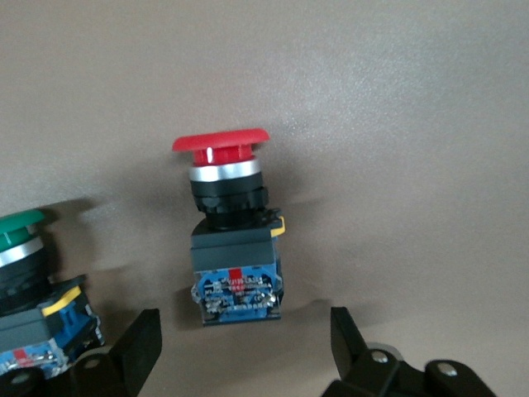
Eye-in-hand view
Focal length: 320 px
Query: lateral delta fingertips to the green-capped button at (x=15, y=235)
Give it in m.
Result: left: 0.097m
